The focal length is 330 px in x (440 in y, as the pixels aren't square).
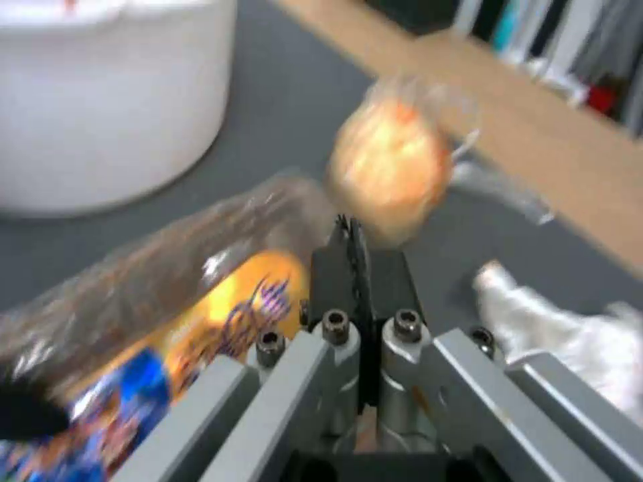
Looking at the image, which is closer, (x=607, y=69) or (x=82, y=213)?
(x=82, y=213)

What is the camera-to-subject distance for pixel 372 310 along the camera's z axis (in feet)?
0.33

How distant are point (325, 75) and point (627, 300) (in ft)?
0.97

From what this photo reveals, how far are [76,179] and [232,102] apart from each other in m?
0.14

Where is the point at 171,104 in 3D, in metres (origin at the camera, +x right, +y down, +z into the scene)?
(-0.082, -0.055, 0.177)

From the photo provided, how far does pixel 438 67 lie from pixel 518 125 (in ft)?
0.36

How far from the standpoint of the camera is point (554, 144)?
354mm

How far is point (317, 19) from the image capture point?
424mm

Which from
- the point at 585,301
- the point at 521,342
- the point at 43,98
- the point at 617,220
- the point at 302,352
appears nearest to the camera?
the point at 302,352

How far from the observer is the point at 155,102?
0.17 metres

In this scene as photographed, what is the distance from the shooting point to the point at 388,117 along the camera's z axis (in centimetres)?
20.5

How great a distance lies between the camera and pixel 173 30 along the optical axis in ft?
0.51

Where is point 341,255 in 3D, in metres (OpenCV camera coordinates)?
(0.007, 0.005, 0.125)

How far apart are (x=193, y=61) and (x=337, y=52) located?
241mm

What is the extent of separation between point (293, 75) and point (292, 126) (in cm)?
7.1

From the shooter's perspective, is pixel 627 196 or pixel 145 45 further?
pixel 627 196

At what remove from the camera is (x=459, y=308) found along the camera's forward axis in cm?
20.2

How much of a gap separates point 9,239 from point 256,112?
0.577 ft

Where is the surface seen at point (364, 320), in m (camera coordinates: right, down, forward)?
(0.013, 0.019, 0.102)

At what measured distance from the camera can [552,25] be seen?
1010 millimetres

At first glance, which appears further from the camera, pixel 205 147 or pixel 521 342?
pixel 205 147

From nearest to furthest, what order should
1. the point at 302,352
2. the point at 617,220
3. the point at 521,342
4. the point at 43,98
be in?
the point at 302,352 < the point at 43,98 < the point at 521,342 < the point at 617,220

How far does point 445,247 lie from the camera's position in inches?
9.06
